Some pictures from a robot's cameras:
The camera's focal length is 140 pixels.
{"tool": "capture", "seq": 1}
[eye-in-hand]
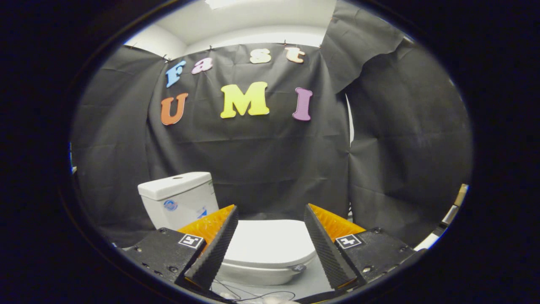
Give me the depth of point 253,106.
0.992 metres
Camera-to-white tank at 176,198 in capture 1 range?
0.335 metres
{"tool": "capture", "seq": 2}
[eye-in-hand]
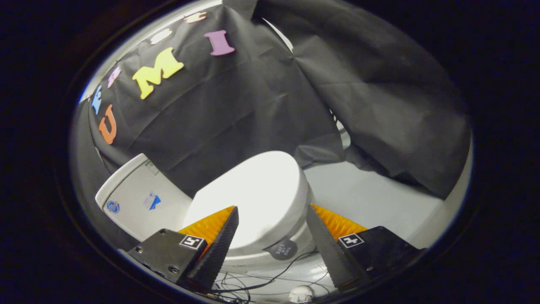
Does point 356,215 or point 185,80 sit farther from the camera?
point 185,80
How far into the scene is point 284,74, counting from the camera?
0.754 metres
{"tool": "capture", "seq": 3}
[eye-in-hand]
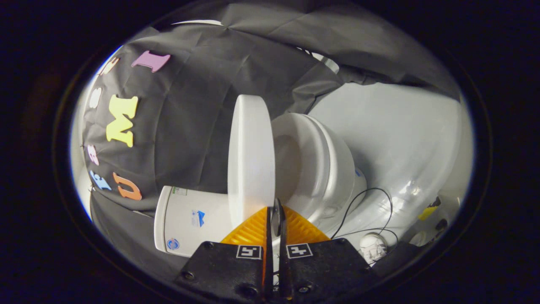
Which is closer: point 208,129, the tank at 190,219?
the tank at 190,219
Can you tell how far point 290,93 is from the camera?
0.916 metres
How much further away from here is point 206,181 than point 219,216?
0.596 metres
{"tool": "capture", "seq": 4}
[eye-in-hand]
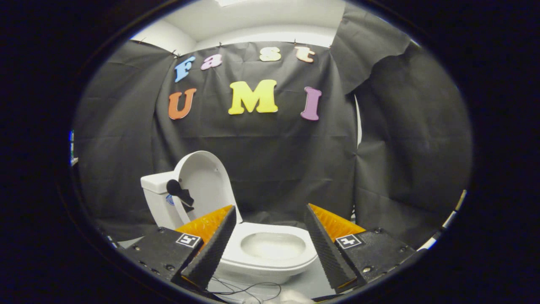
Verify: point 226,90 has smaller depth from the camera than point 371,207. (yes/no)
no
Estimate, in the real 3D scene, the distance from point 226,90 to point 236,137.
0.481 metres
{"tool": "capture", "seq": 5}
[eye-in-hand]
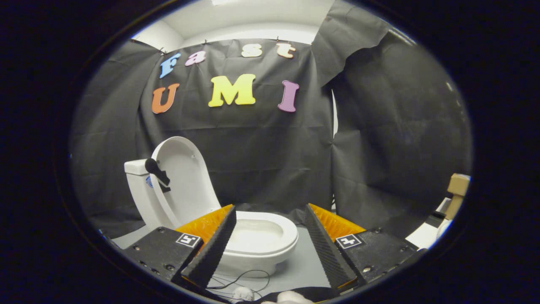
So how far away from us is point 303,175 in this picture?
1.144 metres
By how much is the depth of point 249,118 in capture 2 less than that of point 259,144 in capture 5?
0.167 metres
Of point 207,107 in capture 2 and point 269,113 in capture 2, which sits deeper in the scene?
point 269,113 in capture 2
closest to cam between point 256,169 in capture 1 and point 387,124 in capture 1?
point 387,124 in capture 1
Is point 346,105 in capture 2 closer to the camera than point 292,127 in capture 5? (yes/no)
yes
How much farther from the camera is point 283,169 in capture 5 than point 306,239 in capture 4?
0.707 metres
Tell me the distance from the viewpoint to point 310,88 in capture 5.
1.016 metres
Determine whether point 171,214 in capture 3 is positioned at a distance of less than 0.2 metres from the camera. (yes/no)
no
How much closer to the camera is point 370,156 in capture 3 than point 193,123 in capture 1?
0.503 metres
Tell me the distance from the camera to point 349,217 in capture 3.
0.438 metres
